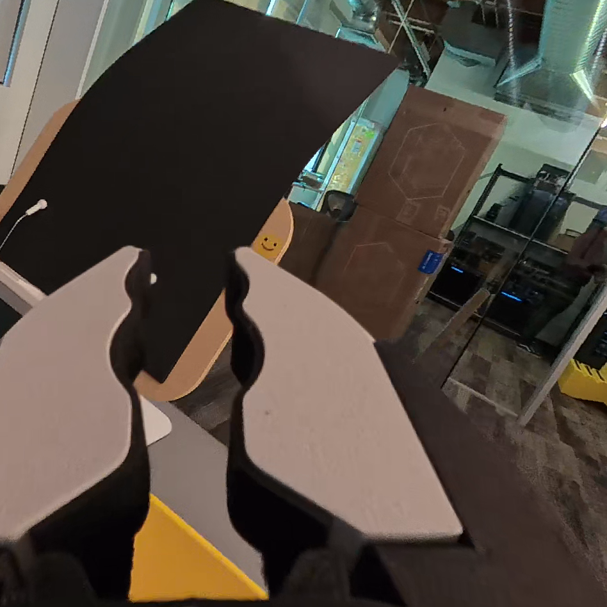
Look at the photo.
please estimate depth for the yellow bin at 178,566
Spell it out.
three hundred eighty-six millimetres
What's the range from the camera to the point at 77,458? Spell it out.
sixty-nine millimetres
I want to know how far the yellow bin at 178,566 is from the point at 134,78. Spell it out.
five hundred thirteen millimetres
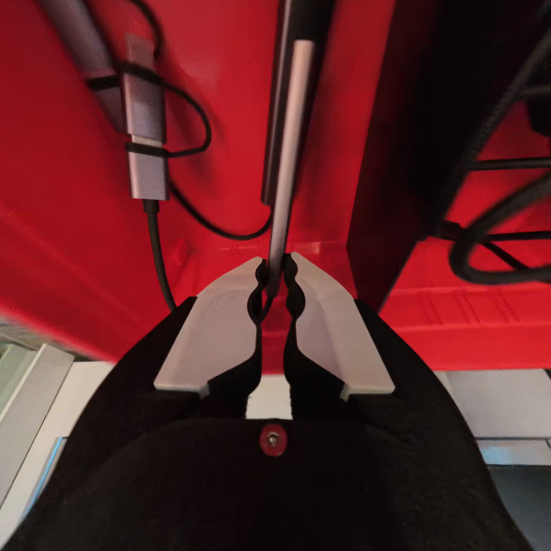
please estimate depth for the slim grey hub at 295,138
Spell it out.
ninety-five millimetres
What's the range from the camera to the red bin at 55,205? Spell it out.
ninety-three millimetres
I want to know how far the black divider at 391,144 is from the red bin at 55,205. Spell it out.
one hundred thirty-seven millimetres
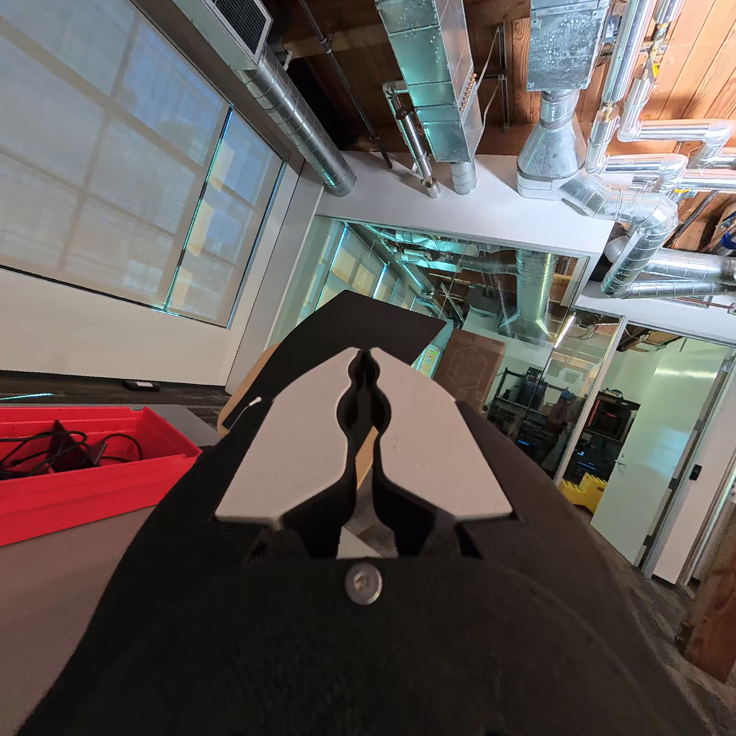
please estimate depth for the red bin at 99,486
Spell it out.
four hundred forty-seven millimetres
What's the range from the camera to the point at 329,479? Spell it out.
seventy-two millimetres
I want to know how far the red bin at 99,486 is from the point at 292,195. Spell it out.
four thousand eight millimetres
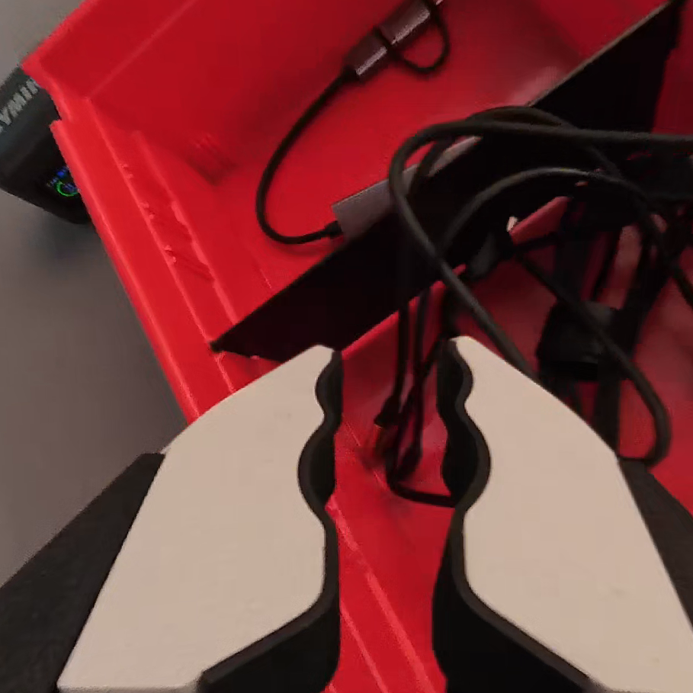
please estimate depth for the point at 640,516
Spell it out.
eighty millimetres
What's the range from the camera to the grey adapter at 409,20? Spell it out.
three hundred fourteen millimetres
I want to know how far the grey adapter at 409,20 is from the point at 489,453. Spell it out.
two hundred eighty-three millimetres
